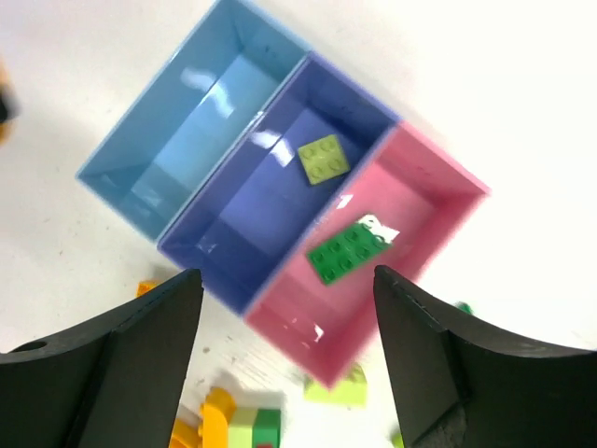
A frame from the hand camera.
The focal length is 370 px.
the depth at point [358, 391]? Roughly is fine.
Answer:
28 centimetres.
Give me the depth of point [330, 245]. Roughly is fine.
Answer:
30 centimetres.
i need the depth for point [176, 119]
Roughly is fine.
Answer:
30 centimetres.
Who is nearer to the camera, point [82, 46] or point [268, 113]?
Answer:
Point [268, 113].
